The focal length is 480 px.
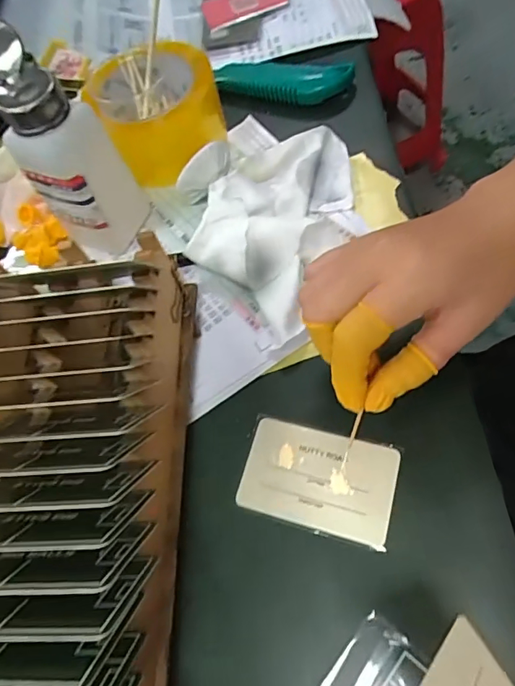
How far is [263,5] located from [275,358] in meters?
0.379

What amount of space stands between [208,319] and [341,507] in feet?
0.501

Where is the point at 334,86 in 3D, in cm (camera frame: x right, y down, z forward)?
(6.5, -21.8, 40.6)

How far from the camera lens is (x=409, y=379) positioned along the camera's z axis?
0.245m

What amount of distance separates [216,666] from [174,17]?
1.898ft

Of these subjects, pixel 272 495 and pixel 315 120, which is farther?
pixel 315 120

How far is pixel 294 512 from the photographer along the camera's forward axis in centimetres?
26.9

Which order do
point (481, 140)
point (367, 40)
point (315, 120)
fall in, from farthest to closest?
point (481, 140)
point (367, 40)
point (315, 120)

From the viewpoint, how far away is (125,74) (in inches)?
15.59

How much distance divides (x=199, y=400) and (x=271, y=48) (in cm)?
35.2

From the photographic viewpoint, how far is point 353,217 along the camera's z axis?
355 millimetres

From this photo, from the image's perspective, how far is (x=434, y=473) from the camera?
269 millimetres

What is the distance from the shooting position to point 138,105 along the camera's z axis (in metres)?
0.413

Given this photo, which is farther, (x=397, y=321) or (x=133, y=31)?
(x=133, y=31)

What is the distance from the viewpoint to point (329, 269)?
256mm

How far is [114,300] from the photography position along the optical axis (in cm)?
32.9

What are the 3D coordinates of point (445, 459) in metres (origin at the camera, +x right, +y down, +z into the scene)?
(0.105, 0.065, 0.269)

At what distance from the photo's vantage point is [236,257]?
32.6 centimetres

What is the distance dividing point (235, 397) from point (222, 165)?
0.589 feet

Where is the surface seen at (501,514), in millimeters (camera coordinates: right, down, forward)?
(129, 90, 253)

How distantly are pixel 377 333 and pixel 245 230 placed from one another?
5.41 inches

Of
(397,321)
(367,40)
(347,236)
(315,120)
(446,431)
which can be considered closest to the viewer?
(397,321)

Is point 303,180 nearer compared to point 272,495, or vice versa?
point 272,495
